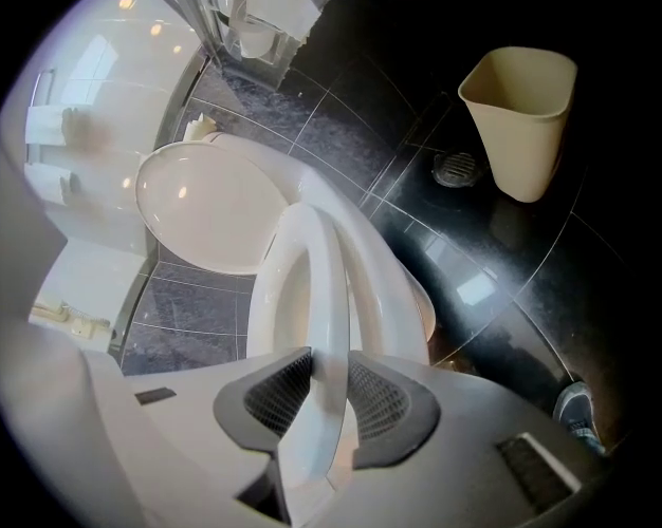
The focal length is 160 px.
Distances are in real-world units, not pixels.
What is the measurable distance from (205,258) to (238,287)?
1.211ft

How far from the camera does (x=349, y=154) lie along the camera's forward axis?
1.921 ft

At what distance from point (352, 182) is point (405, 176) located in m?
0.23

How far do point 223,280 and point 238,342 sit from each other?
1.107 ft

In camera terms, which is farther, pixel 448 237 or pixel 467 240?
pixel 448 237

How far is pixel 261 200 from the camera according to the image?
1.156 feet

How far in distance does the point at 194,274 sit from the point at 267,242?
52.9cm

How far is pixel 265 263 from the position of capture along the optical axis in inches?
16.06

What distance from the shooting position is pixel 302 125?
46.1 cm

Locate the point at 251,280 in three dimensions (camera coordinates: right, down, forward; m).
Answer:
(-0.441, 0.090, 0.828)

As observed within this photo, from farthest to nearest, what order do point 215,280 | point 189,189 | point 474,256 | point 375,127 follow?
point 215,280 > point 375,127 > point 474,256 > point 189,189

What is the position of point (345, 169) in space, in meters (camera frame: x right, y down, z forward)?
(0.061, -0.403, 0.624)

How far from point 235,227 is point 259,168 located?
0.17 metres

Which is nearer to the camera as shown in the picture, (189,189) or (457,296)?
(189,189)

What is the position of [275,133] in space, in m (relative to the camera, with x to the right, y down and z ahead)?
(-0.191, -0.453, 0.450)

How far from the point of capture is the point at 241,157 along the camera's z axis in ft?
0.94

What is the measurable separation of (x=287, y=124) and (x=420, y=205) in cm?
55.0

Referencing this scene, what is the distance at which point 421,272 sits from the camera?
47.6cm

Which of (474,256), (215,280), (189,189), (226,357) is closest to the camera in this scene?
(189,189)

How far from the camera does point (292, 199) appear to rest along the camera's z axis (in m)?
0.37

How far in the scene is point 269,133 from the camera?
44.3cm

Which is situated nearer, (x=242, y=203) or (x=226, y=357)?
(x=242, y=203)

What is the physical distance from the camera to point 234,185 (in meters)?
0.32
